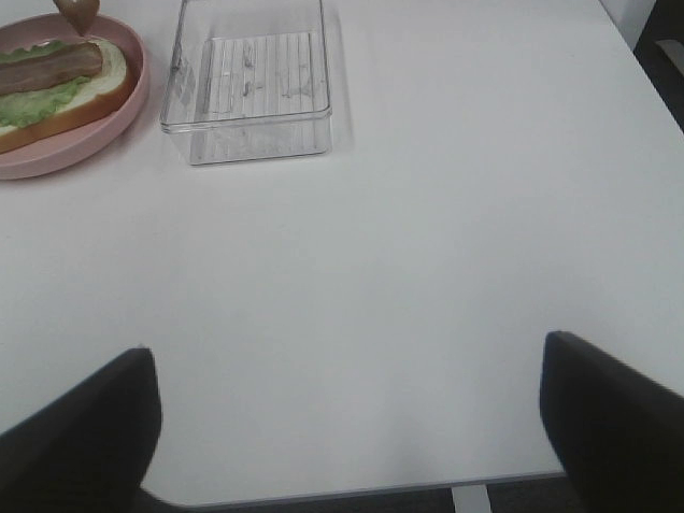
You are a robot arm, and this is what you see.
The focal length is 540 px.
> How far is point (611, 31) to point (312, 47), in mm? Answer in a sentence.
It comes to 282 mm.
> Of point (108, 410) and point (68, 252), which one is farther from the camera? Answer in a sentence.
Point (68, 252) lies farther out.
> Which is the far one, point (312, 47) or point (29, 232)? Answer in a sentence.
I think point (312, 47).
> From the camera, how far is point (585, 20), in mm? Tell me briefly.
Roughly 514 mm from the viewpoint.
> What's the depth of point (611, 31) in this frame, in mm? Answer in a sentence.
It's about 503 mm away.
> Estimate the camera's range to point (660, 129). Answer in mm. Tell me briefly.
434 mm, roughly.
